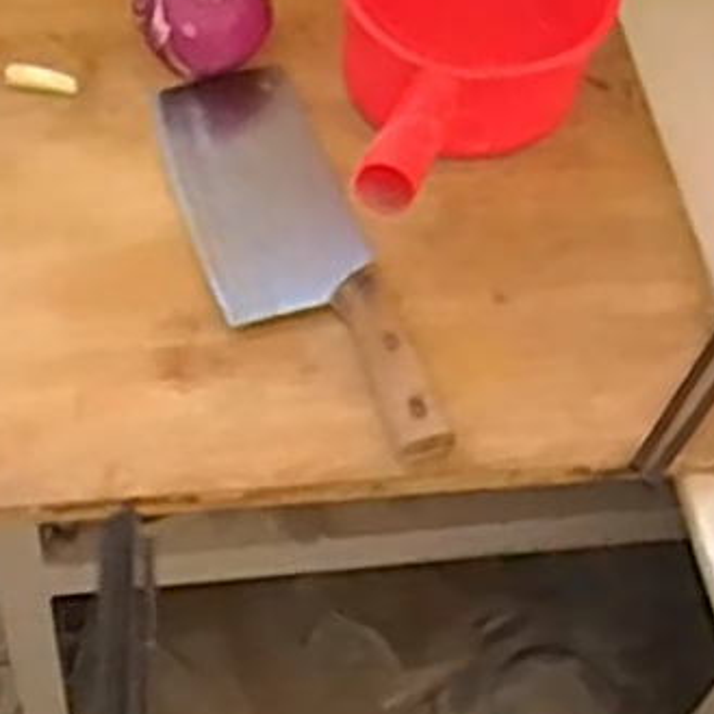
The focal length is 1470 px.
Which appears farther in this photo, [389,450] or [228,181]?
[228,181]

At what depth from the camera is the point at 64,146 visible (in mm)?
880

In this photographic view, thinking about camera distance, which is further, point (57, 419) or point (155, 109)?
point (155, 109)

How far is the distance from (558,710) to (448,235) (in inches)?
32.95

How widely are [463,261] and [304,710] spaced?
67.9 centimetres

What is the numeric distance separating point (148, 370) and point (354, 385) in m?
0.113

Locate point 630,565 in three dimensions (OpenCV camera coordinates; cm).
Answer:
(27.3, 20.7, 152.3)

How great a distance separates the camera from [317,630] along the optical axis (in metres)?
1.426

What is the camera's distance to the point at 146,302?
819 mm

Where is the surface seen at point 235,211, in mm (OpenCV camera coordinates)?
(-72, -86, 861)

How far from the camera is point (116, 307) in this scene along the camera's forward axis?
0.818 m

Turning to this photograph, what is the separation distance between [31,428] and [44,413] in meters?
0.011

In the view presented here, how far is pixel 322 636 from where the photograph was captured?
1.425m

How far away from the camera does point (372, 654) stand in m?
1.421

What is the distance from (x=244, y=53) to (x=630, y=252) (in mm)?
265

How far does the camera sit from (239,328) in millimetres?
815

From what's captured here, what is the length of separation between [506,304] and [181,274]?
18.5cm

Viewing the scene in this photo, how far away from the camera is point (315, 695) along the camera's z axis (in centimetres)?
140.2

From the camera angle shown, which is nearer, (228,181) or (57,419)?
(57,419)

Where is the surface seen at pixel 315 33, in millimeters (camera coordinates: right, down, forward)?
(-27, -212, 947)

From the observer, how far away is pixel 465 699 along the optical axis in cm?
155.6
